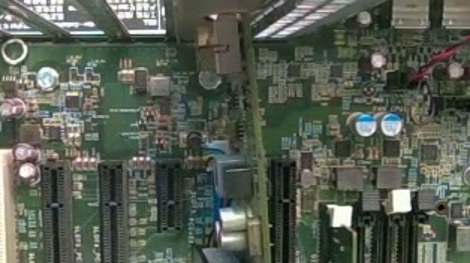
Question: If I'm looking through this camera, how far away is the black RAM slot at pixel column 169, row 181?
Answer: Around 215 mm

